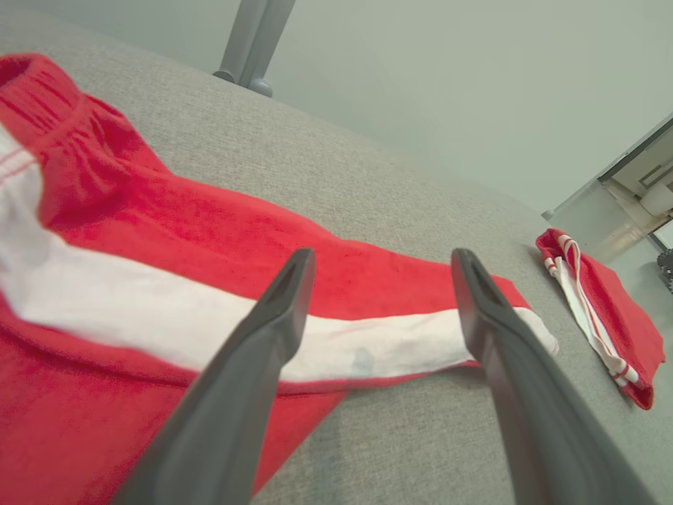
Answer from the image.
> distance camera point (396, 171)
34.3 cm
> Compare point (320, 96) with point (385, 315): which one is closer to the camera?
Point (385, 315)
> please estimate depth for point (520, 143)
81.1 cm
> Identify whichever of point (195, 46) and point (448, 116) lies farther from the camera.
Point (448, 116)
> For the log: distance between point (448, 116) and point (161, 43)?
54.2 cm
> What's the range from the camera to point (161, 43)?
51.6 cm
